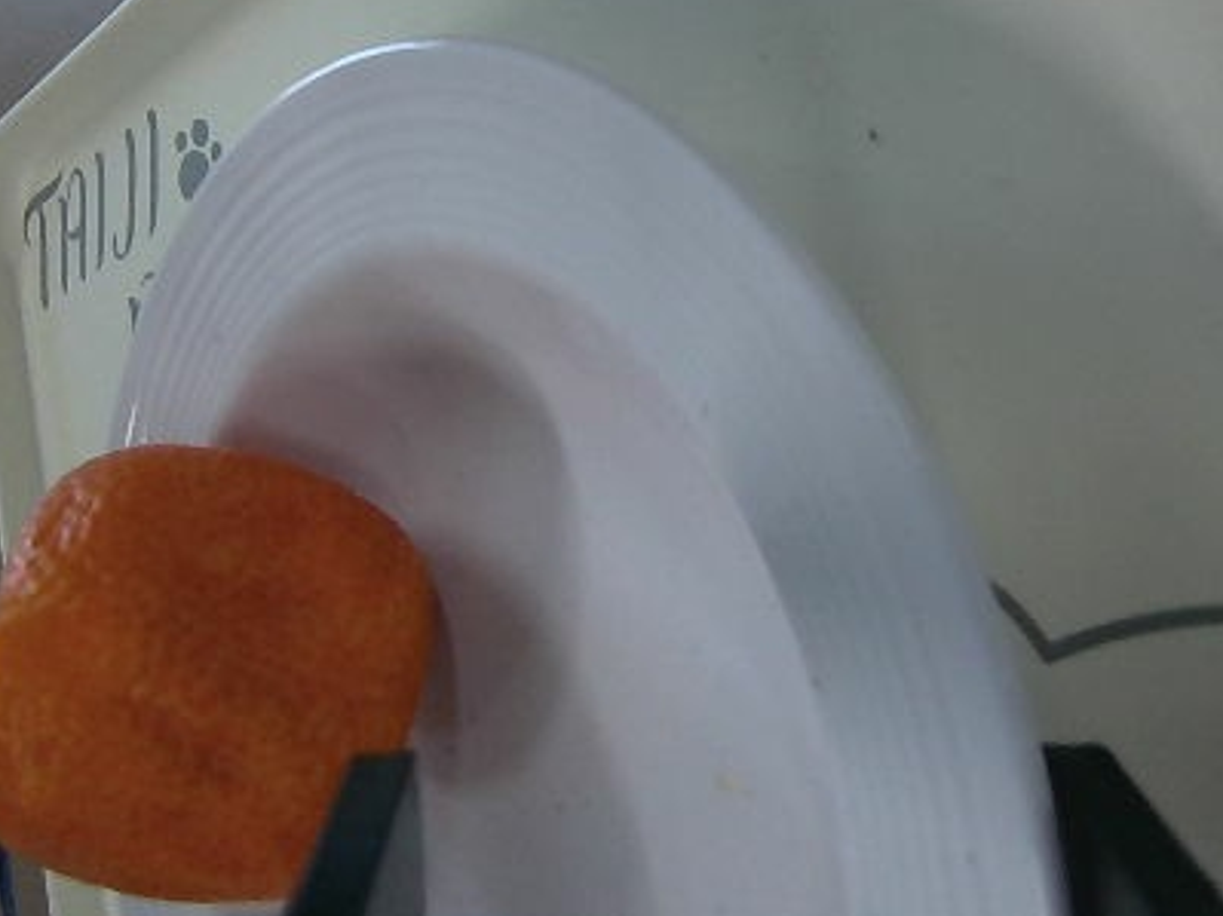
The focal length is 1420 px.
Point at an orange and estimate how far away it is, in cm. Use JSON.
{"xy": [213, 623], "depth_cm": 19.9}
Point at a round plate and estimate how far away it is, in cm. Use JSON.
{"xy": [737, 788], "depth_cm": 19.8}
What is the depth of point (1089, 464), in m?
0.17
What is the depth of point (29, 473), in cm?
38.3
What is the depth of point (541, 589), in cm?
21.6
